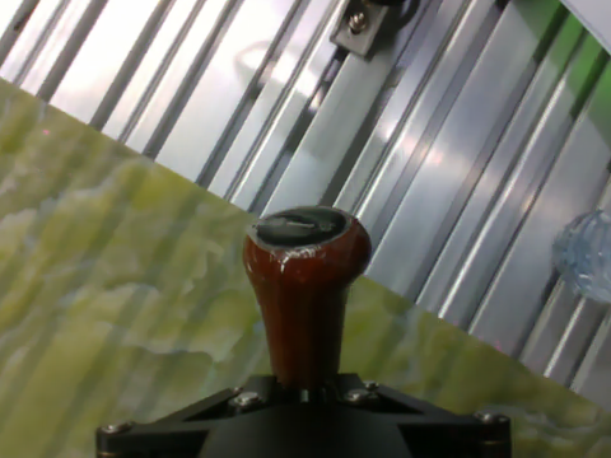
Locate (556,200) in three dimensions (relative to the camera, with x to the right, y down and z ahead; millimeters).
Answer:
(171, -19, 389)

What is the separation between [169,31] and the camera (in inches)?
15.39

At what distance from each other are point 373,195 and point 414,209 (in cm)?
2.9

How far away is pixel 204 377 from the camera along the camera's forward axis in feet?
1.230

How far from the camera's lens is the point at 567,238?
369 mm

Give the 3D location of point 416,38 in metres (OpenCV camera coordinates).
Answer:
(0.077, -0.131, 0.394)

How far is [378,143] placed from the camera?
0.389 m

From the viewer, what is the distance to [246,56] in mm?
391

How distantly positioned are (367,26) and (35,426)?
0.338 m

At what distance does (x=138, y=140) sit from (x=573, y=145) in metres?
0.295

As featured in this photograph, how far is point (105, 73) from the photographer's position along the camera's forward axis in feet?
1.273

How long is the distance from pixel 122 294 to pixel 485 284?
0.240 metres

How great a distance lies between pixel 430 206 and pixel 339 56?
0.394ft

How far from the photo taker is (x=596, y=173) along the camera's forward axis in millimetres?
391

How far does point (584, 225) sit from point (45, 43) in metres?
0.368

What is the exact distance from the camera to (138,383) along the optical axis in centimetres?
37.4

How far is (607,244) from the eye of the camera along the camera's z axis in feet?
1.037

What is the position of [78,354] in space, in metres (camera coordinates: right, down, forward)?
(-0.146, 0.081, 0.375)
